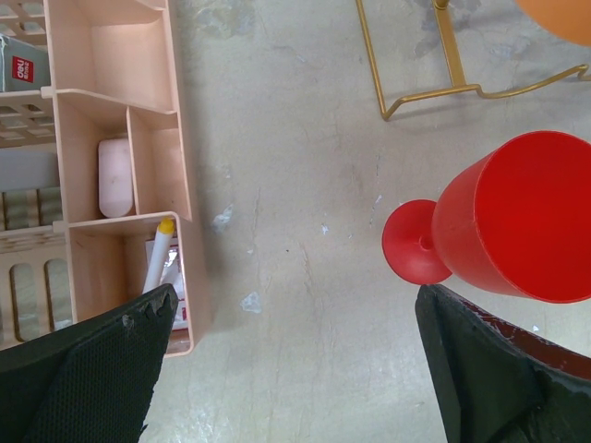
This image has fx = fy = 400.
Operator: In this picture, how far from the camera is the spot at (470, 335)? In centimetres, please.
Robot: approximately 10.7 cm
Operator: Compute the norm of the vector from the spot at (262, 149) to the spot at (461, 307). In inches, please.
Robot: approximately 9.9 in
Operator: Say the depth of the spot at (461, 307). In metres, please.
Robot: approximately 0.116 m
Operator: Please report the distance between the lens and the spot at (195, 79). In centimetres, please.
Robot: approximately 34.0 cm
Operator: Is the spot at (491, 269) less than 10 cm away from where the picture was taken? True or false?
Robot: false
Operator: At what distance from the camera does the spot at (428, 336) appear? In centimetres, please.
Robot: approximately 13.6 cm
